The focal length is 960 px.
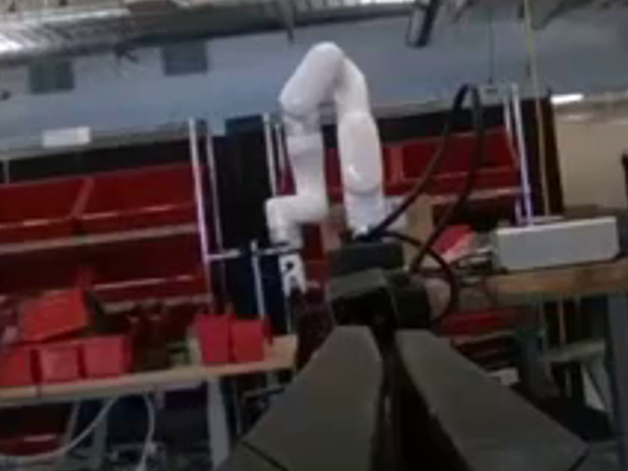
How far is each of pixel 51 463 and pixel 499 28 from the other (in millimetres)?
3316

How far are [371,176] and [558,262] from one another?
511mm

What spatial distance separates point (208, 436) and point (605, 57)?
3104 mm

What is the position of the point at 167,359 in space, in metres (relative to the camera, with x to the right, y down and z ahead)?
(-0.476, 0.402, 3.124)

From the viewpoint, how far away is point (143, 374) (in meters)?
3.06

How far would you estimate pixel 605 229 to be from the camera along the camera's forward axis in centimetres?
236.9

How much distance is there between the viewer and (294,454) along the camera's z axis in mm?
74

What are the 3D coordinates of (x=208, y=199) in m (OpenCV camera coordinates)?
(-0.486, -0.165, 4.437)

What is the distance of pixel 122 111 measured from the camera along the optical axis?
5340 mm

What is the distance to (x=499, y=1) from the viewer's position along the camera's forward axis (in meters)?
5.33

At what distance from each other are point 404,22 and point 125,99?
1612mm

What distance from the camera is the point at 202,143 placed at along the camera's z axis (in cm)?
450.7

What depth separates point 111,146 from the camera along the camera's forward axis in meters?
4.60

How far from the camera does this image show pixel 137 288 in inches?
171.29

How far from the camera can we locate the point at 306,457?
0.241 feet

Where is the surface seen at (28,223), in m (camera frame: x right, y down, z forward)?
(-1.329, -0.056, 4.460)
